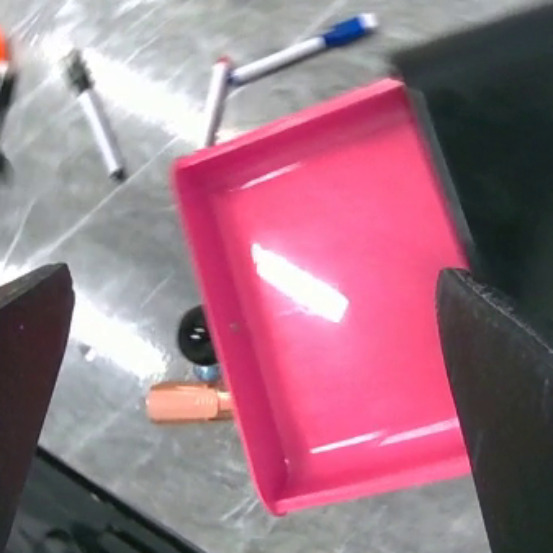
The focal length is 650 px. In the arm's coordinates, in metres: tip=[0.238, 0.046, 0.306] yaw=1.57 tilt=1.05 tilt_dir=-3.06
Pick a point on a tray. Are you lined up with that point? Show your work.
Tray: pixel (319, 233)
Where the gripper would land, going straight down: (313, 296)
Offset right in the picture ~ 0.004 m
Offset up in the picture ~ 0.032 m
Picture right, in the arm's axes = (cos(yaw), sin(yaw)) = (cos(1.57), sin(1.57)) = (0.001, 1.000)
Picture up, in the arm's axes = (-sin(yaw), cos(yaw)) = (-1.000, 0.001)
Move = offset right * picture right + offset up * picture up = 0.004 * (0.001, 1.000) + 0.032 * (-1.000, 0.001) = (-0.032, 0.004) m
New position = tip + move = (0.238, 0.046) + (-0.032, 0.004) = (0.206, 0.050) m
Distance to move = sqrt((-0.032)**2 + 0.004**2) = 0.032 m
Lined up (within 0.02 m)? 0.032 >= 0.02, so no
